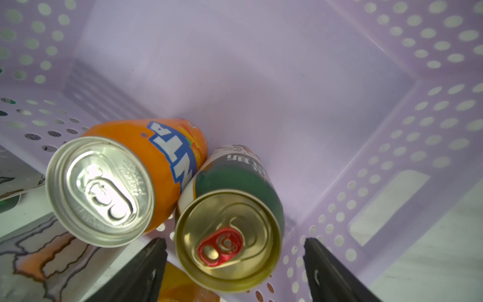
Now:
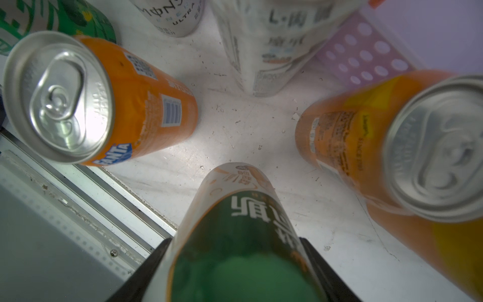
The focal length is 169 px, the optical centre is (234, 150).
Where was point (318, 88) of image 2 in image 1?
hidden
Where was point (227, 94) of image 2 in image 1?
hidden
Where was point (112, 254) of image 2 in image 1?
out of view
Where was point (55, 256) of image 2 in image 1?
out of view
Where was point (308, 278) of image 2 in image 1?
on the gripper
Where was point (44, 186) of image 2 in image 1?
out of view
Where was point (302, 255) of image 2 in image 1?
on the gripper
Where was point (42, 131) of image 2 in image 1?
out of view
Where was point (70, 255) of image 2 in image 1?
out of view
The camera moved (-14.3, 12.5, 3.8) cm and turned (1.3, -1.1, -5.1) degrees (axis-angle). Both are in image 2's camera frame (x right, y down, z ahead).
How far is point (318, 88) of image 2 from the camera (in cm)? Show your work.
Match in image 1: hidden, so can't triangulate
Depth ≈ 17.3 cm
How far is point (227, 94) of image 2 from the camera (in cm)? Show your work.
Match in image 1: hidden, so can't triangulate
Depth ≈ 18.2 cm
